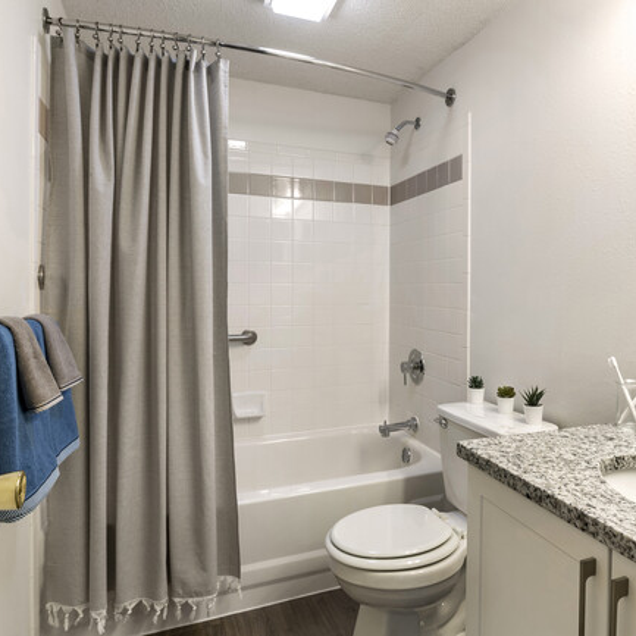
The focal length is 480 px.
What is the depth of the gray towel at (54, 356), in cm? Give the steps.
Endpoints: (39, 313), (73, 387)
Real span ≈ 22.2 cm
Span in pixels = sqrt((73 - 39)^2 + (387 - 313)^2) = 81 px
Distance = focal length * real span / span in pixels = 480 * 22.2 / 81 = 131.6 cm
